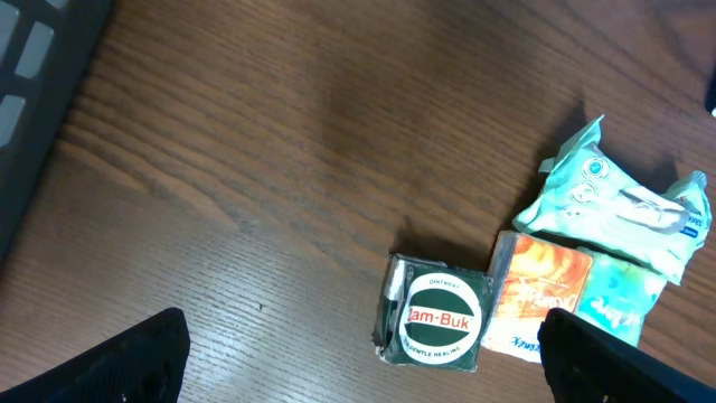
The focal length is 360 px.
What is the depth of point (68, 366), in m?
0.064
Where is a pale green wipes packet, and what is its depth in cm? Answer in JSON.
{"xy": [595, 207], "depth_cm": 21.2}
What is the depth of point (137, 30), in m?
0.222
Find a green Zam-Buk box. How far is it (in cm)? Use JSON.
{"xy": [436, 300], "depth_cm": 21.4}
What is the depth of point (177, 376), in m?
0.093
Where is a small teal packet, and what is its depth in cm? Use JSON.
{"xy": [622, 286], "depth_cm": 21.9}
